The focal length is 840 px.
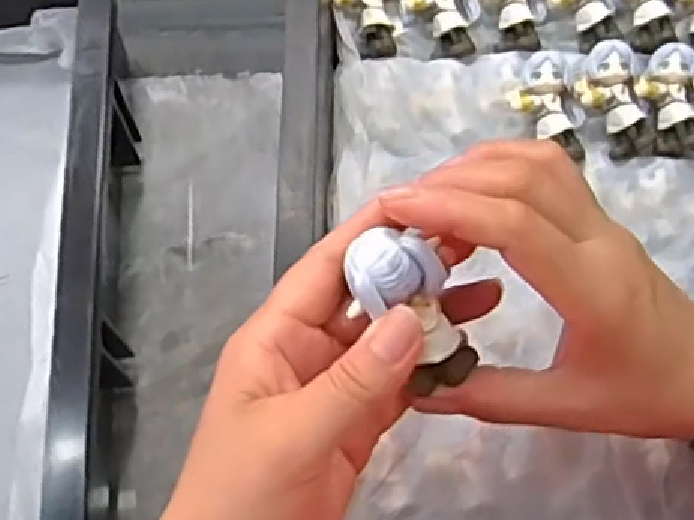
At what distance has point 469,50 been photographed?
477 millimetres

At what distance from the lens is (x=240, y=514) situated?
0.248 metres

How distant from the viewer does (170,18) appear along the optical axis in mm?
524

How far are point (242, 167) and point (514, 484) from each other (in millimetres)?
232

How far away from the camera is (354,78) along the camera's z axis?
0.458 meters

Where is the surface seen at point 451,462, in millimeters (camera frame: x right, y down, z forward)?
(50, 95, 390)

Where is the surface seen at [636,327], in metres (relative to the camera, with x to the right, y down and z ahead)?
(0.099, 0.023, 0.275)

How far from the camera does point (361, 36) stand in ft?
1.587

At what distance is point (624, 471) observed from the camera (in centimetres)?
37.9

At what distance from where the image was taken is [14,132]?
0.478 metres

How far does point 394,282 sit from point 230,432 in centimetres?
6.8

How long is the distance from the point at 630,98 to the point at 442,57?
109mm

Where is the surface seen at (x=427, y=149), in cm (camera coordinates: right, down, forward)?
(4.6, -6.1, 45.6)

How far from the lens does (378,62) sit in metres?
0.471

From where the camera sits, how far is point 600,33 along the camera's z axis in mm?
474
